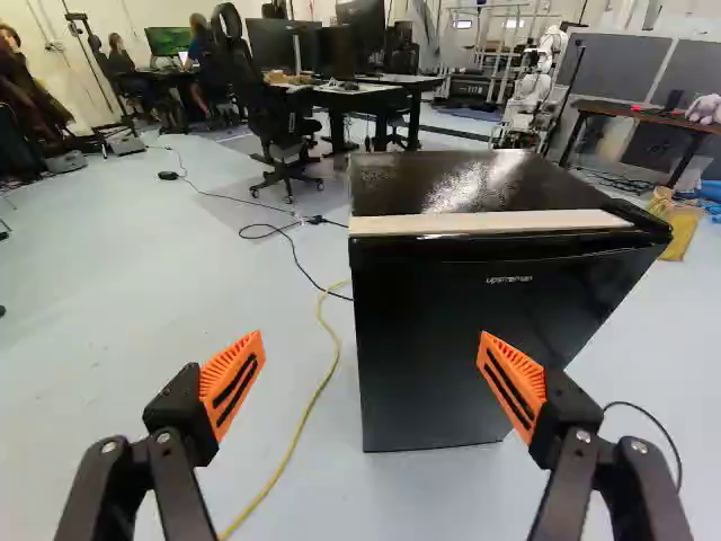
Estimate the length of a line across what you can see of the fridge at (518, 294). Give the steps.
True size ~ 44.8 cm
Edges: (353, 304), (631, 288)
Size in the image = sqrt((631 - 353)**2 + (304 - 288)**2) = 278 px
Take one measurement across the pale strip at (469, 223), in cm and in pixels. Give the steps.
True size ~ 41.5 cm
Edges: (348, 227), (622, 219)
Size in the image = sqrt((622 - 348)**2 + (227 - 219)**2) = 274 px
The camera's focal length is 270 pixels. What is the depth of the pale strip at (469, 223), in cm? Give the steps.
Depth = focal length * true size / size in the image = 270 * 41.5 / 274 = 40.9 cm
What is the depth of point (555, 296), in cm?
42.7
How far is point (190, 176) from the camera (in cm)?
272.3
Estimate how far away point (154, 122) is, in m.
4.81
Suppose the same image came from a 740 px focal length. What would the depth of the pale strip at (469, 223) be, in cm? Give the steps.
Depth = focal length * true size / size in the image = 740 * 41.5 / 274 = 112.1 cm
